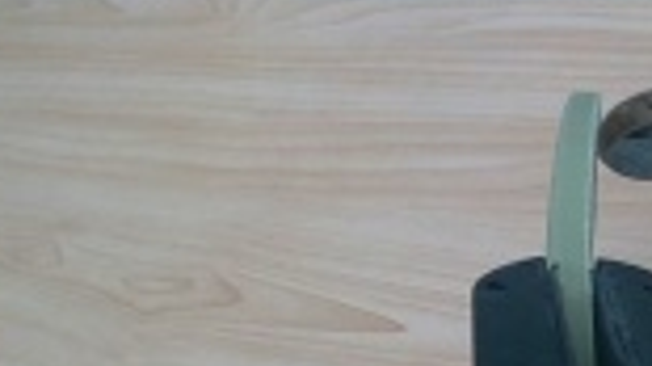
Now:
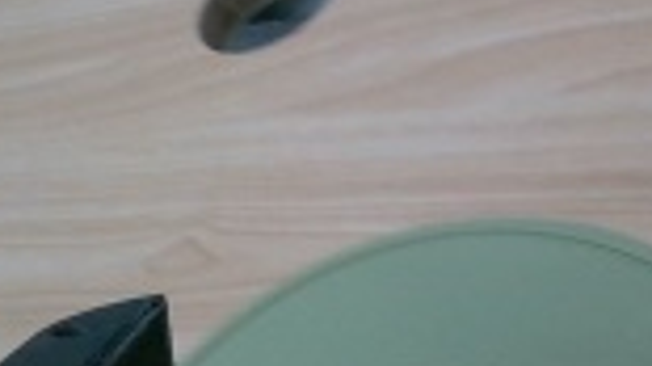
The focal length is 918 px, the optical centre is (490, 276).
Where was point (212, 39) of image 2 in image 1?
[608, 160]
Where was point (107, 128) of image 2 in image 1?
[519, 223]
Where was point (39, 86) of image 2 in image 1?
[447, 172]
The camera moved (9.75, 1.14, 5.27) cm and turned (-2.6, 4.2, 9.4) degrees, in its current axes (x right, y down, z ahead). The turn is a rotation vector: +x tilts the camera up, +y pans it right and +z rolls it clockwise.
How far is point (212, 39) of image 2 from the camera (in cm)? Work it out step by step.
Match in image 1: (608, 160)
Lens distortion: small
Corrected for the turn = (608, 160) rotated by (2.6, -4.2, -9.4) degrees = (517, 106)
Parallax in x = 517 - 212 = 305 px
Pixels from centre = 517 - 490 = 27 px
Depth = (focal length * move right - pixels from centre * move ahead) / parallax = (918 * 9.75 - 27 * 5.27) / 305 = (8950.5 - 142.29) / 305 = 8808.21 / 305 = 28.9 cm
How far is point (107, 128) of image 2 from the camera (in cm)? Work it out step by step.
Match in image 1: (519, 223)
Lens distortion: small
Corrected for the turn = (519, 223) rotated by (2.6, -4.2, -9.4) degrees = (439, 183)
Parallax in x = 439 - 107 = 332 px
Pixels from centre = 439 - 490 = -51 px
Depth = (focal length * move right - pixels from centre * move ahead) / parallax = (918 * 9.75 - (-51) * 5.27) / 332 = (8950.5 - (-268.77)) / 332 = 9219.27 / 332 = 27.8 cm
